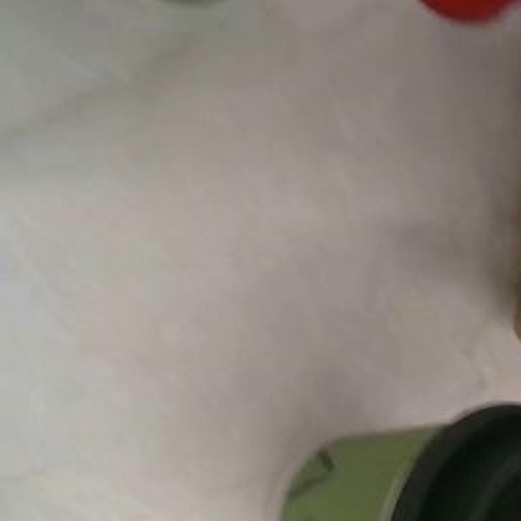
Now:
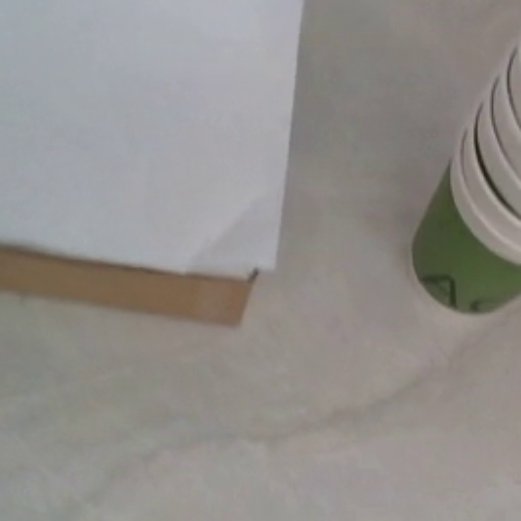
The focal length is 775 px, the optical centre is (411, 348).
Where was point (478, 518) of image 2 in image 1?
[175, 314]
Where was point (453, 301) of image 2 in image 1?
out of view
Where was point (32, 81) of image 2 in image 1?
out of view
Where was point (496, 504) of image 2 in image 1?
[203, 295]
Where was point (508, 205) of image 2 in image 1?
out of view
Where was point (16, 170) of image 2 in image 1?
out of view
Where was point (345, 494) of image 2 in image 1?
out of view
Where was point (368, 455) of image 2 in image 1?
out of view
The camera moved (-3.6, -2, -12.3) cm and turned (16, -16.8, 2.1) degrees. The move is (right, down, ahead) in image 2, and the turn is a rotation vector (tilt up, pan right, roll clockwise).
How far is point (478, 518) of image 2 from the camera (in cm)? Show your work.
In image 1: (175, 314)
Lens distortion: small
Without the rotation = (175, 314) rotated by (-16, 16.8, -2.1) degrees = (410, 537)
Shift in x = 410 - 478 = -68 px
Pixels from centre = 410 - 411 = -1 px
Depth = (focal length * move right - pixels from centre * move ahead) / shift = (775 * (-3.6) - (-1) * (-12.3)) / (-68) = (-2790 - 12.3) / (-68) = -2802.3 / (-68) = 41.2 cm
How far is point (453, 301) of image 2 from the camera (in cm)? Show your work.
In image 1: out of view, so can't triangulate
Depth: about 41.2 cm
